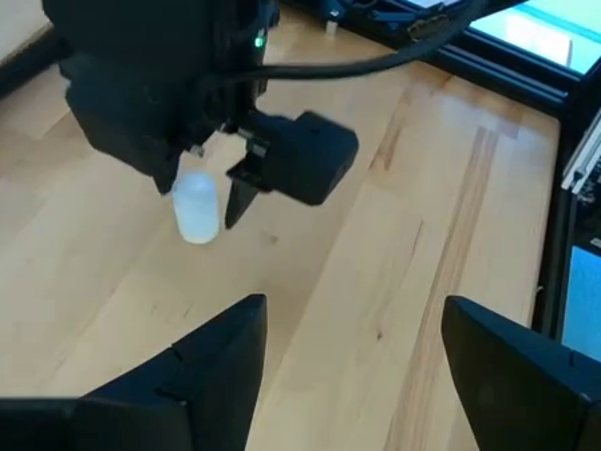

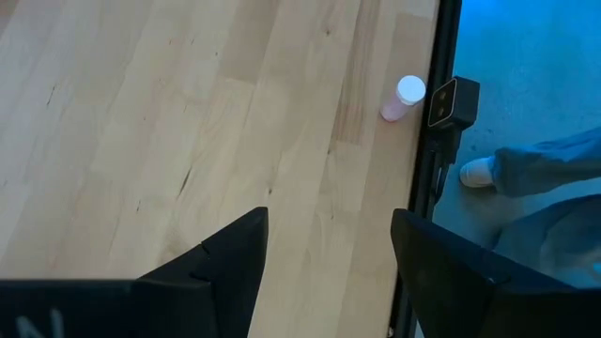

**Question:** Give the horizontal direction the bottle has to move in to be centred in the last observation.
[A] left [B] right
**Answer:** [A] left

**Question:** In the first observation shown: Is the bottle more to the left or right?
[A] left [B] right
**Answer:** [A] left

